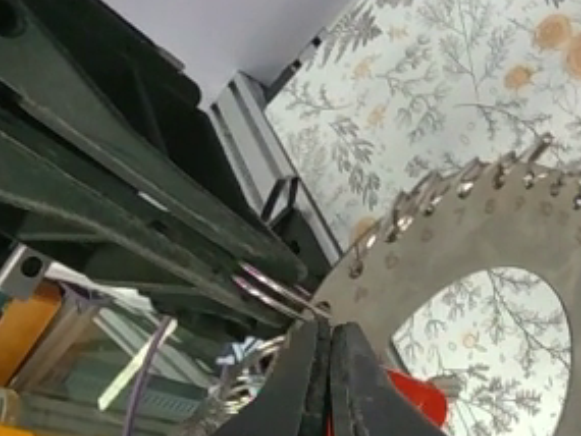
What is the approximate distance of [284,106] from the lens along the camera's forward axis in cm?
75.4

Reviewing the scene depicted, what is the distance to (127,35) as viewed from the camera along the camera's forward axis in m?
0.210

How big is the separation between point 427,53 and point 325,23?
21.2cm

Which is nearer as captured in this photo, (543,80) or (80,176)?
(80,176)

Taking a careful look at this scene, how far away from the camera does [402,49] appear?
0.663 m

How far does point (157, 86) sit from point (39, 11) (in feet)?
0.126

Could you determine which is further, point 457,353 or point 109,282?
point 457,353

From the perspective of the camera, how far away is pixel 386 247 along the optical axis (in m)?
0.166

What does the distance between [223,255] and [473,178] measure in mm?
57

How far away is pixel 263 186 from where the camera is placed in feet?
2.386

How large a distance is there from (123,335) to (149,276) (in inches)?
27.37

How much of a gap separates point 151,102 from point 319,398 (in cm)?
13.0

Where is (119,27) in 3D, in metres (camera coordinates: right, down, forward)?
(-0.044, -0.049, 0.209)

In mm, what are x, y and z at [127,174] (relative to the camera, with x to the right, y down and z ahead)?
(-33, -9, 163)

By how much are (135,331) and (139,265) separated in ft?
2.228

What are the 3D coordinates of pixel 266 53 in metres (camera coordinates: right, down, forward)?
(-0.024, -0.169, 0.829)

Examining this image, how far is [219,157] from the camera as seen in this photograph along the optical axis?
20.7 cm

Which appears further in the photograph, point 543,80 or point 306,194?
point 306,194

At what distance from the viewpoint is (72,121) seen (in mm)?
163

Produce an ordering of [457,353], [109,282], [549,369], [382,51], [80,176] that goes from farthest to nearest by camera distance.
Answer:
[382,51], [457,353], [549,369], [109,282], [80,176]

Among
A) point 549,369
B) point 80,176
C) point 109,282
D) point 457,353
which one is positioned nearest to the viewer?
point 80,176

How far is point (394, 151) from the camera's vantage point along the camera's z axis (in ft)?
2.063

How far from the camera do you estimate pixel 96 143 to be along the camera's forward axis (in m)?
0.163
